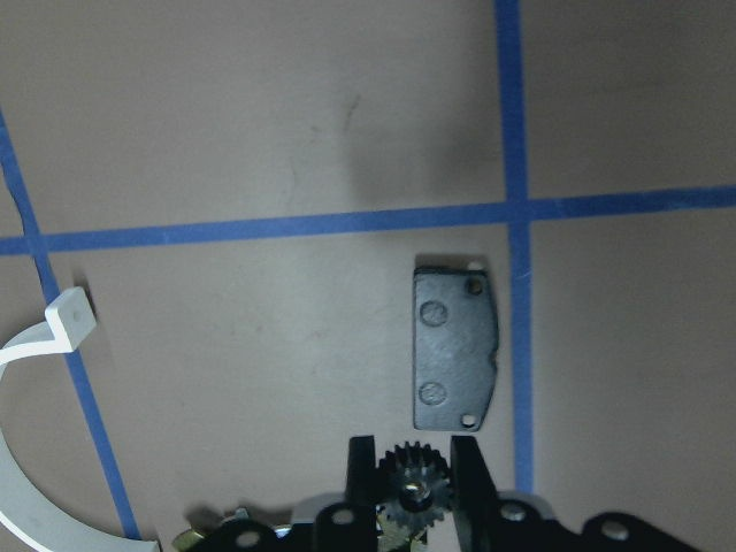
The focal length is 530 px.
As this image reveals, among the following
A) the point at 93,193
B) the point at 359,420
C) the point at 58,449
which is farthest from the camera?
the point at 58,449

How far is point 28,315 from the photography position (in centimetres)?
28.5

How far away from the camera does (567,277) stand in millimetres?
252

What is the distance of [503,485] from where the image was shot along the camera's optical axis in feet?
0.979

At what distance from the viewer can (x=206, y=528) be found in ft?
1.077

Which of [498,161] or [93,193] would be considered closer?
[498,161]

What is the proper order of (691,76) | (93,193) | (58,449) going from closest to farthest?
(691,76) < (93,193) < (58,449)

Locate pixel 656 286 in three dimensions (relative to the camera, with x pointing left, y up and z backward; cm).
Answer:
(-13.4, -0.4, -25.0)

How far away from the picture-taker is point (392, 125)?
235 millimetres

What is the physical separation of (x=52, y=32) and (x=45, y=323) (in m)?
0.145

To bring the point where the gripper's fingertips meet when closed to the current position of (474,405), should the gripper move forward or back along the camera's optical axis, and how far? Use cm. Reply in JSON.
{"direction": "forward", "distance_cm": 11.0}

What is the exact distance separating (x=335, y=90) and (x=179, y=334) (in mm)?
148

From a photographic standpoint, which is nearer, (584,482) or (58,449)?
(584,482)

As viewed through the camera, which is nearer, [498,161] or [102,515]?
[498,161]

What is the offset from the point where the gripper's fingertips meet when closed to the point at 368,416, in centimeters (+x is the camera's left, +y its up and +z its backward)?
(1.4, -1.8, -12.9)

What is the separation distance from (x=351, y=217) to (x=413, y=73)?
6.9 cm

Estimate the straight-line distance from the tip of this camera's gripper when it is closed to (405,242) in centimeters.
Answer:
11.9

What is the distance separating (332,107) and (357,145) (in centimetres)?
1.9

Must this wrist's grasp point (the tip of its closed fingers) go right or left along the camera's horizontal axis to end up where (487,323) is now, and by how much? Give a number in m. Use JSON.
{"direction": "right", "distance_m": 0.043}

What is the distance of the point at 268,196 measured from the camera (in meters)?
0.250

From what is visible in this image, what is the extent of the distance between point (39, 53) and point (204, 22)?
0.078m

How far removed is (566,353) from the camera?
26.6 centimetres

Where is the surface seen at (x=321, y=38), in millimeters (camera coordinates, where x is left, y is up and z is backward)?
(21, 101, -224)

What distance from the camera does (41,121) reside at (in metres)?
0.246

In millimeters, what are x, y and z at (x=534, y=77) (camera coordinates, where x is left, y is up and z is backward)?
(-68, 84, -223)

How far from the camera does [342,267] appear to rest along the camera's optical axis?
0.260 metres

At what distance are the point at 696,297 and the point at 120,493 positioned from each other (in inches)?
13.29
